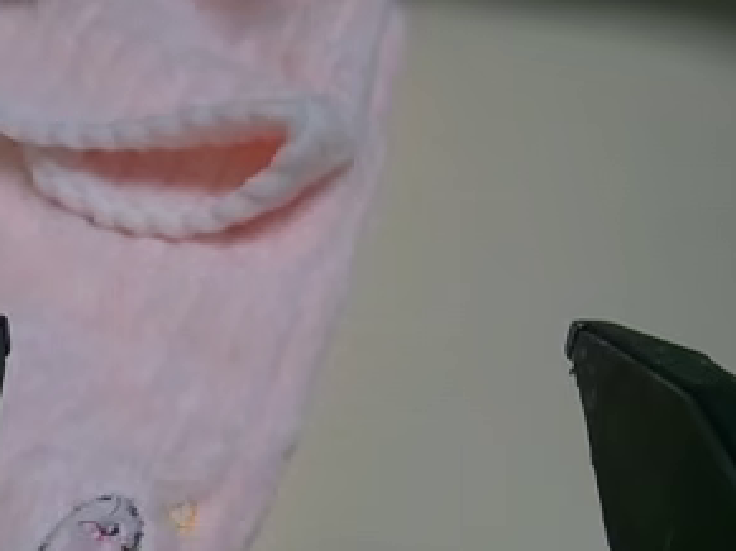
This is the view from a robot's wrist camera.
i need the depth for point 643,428 4.4 inches
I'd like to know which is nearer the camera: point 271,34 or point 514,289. point 514,289
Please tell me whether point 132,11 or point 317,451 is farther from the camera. point 132,11
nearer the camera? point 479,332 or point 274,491 point 274,491
